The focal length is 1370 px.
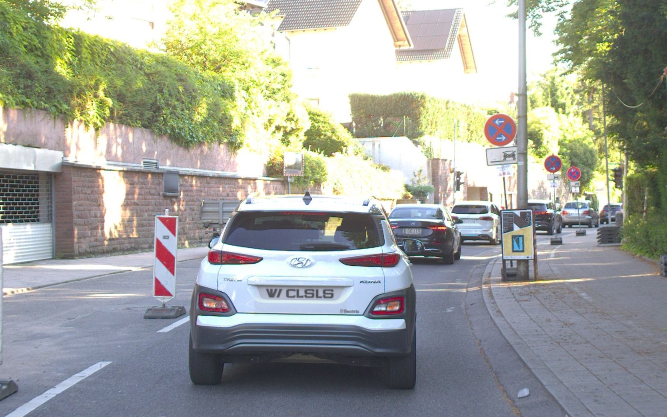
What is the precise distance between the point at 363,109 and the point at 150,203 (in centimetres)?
4126

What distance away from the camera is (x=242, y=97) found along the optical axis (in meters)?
50.9

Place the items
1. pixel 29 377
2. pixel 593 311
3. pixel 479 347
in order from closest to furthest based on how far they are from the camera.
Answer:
pixel 29 377, pixel 479 347, pixel 593 311

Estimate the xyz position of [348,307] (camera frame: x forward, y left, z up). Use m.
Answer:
(10.13, -0.11, -0.73)

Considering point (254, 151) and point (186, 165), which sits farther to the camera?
point (254, 151)

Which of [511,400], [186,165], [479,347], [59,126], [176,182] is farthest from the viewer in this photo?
[186,165]

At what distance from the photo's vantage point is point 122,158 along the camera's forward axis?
3798 cm

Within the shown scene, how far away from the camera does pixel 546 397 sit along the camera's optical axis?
35.0 ft

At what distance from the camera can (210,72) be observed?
157ft

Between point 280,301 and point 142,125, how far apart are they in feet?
99.1

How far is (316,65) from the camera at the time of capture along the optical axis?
79.9m

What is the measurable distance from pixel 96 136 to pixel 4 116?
632cm

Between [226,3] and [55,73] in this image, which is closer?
[55,73]

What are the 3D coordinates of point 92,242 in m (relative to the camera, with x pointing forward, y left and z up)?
(33.65, 5.93, -0.84)

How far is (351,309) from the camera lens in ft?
33.2

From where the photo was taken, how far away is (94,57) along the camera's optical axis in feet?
121

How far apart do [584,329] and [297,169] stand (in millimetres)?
39050

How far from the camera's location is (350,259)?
10.2m

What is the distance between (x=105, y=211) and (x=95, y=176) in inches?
42.8

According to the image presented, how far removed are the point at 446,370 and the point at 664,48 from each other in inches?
555

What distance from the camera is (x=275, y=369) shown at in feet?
34.6

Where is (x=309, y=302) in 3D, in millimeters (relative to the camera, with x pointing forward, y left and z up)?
(10124, 176, -688)

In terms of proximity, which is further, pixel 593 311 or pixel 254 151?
pixel 254 151
